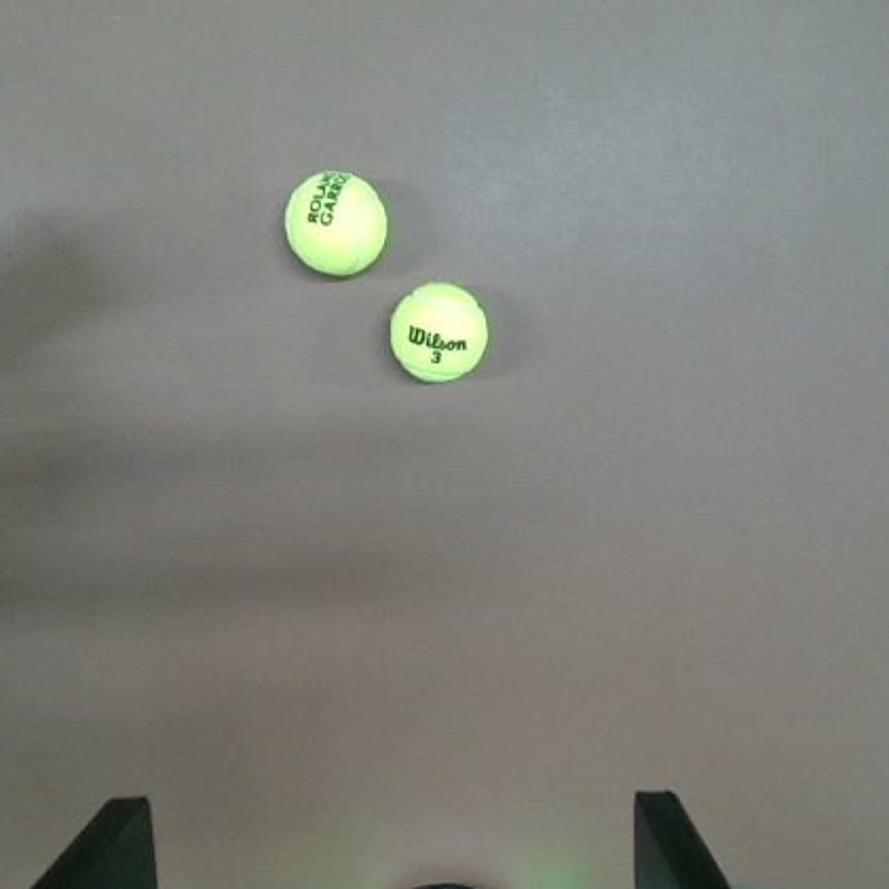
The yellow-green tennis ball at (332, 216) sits 52.3 centimeters from the camera.
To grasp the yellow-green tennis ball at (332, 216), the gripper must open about 6.6 centimeters.
